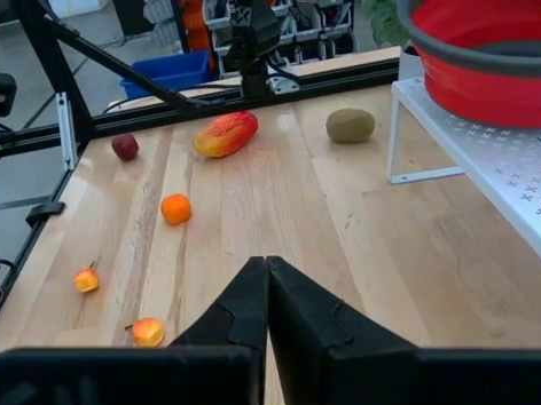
(1) To hold on to the brown oval toy fruit @ column 125, row 147 with a single half-width crop, which side should I cut away, right or left?
Solution: right
(2) Would pulling the red-yellow oblong fruit @ column 229, row 132 toward the brown oval toy fruit @ column 125, row 147 mean dragging it to the right in the image?
Solution: no
